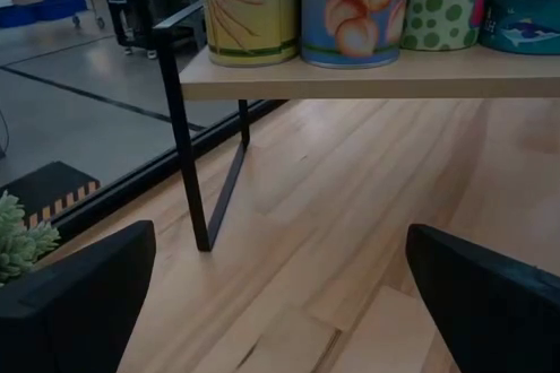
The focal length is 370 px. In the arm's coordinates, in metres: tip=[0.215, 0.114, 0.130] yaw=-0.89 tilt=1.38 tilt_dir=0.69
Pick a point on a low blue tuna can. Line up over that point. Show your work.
Low blue tuna can: at (545, 15)
Spot straight below the gripper: below the image
Gap right in the image: about 0.162 m
Gap up in the image: about 0.149 m
Image right, in the arm's axes = (cos(yaw), sin(yaw)) = (cos(-0.89), sin(-0.89)) = (0.629, -0.777)
Image up, in the arm's axes = (-sin(yaw), cos(yaw)) = (0.777, 0.629)
Move = gap right * image right + gap up * image up = 0.162 * (0.629, -0.777) + 0.149 * (0.777, 0.629) = (0.218, -0.032) m
Goal = tip + move = (0.215, 0.114) + (0.218, -0.032) = (0.433, 0.082) m
Distance to move = sqrt(0.218^2 + (-0.032)^2) = 0.220 m
Lined up to begin with (within 0.02 m)? 0.220 >= 0.02, so no
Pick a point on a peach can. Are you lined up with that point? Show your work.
Peach can: at (355, 15)
Spot straight below the gripper: below the image
Gap right in the image: about 0.049 m
Gap up in the image: about 0.147 m
Image right, in the arm's axes = (cos(yaw), sin(yaw)) = (cos(-0.89), sin(-0.89)) = (0.629, -0.777)
Image up, in the arm's axes = (-sin(yaw), cos(yaw)) = (0.777, 0.629)
Move = gap right * image right + gap up * image up = 0.049 * (0.629, -0.777) + 0.147 * (0.777, 0.629) = (0.145, 0.054) m
Goal = tip + move = (0.215, 0.114) + (0.145, 0.054) = (0.360, 0.168) m
Distance to move = sqrt(0.145^2 + 0.054^2) = 0.155 m
Lined up (within 0.02 m)? 0.155 >= 0.02, so no
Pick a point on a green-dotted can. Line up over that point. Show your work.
Green-dotted can: at (447, 5)
Spot straight below the gripper: below the image
Gap right in the image: about 0.113 m
Gap up in the image: about 0.170 m
Image right, in the arm's axes = (cos(yaw), sin(yaw)) = (cos(-0.89), sin(-0.89)) = (0.629, -0.777)
Image up, in the arm's axes = (-sin(yaw), cos(yaw)) = (0.777, 0.629)
Move = gap right * image right + gap up * image up = 0.113 * (0.629, -0.777) + 0.170 * (0.777, 0.629) = (0.203, 0.019) m
Goal = tip + move = (0.215, 0.114) + (0.203, 0.019) = (0.418, 0.133) m
Distance to move = sqrt(0.203^2 + 0.019^2) = 0.204 m
Lined up to begin with (within 0.02 m)? 0.204 >= 0.02, so no
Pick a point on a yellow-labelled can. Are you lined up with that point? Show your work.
Yellow-labelled can: at (252, 15)
Spot straight below the gripper: below the image
Gap right in the image: about -0.010 m
Gap up in the image: about 0.156 m
Image right, in the arm's axes = (cos(yaw), sin(yaw)) = (cos(-0.89), sin(-0.89)) = (0.629, -0.777)
Image up, in the arm's axes = (-sin(yaw), cos(yaw)) = (0.777, 0.629)
Move = gap right * image right + gap up * image up = -0.010 * (0.629, -0.777) + 0.156 * (0.777, 0.629) = (0.115, 0.106) m
Goal = tip + move = (0.215, 0.114) + (0.115, 0.106) = (0.330, 0.220) m
Distance to move = sqrt(0.115^2 + 0.106^2) = 0.156 m
Lined up (within 0.02 m)? 0.156 >= 0.02, so no
